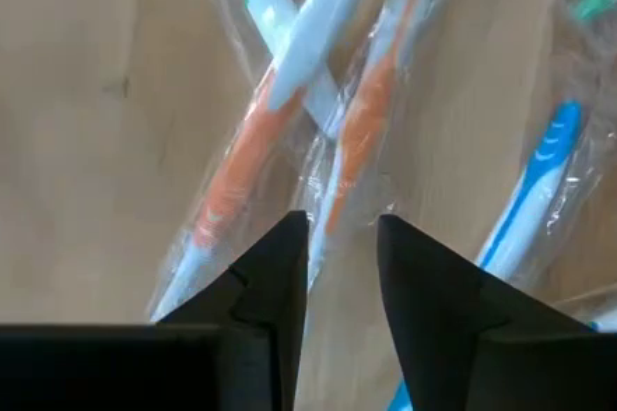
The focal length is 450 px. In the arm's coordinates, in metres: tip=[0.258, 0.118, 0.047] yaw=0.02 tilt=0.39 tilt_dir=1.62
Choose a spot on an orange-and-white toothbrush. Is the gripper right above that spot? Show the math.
Orange-and-white toothbrush: at (364, 118)
Spot straight below the gripper: (336, 225)
Error right in the image ≈ 0.009 m
Error up in the image ≈ 0.036 m
Image right, in the arm's axes = (cos(yaw), sin(yaw)) = (cos(0.02), sin(0.02)) = (1.000, 0.020)
Image up, in the arm's axes = (-sin(yaw), cos(yaw)) = (-0.020, 1.000)
Move = error right * image right + error up * image up = 0.009 * (1.000, 0.020) + 0.036 * (-0.020, 1.000) = (0.008, 0.036) m
Goal = tip + move = (0.258, 0.118) + (0.008, 0.036) = (0.266, 0.154) m
Length of the move = sqrt(0.008^2 + 0.036^2) = 0.037 m
Lined up (within 0.02 m)? 0.037 >= 0.02, so no
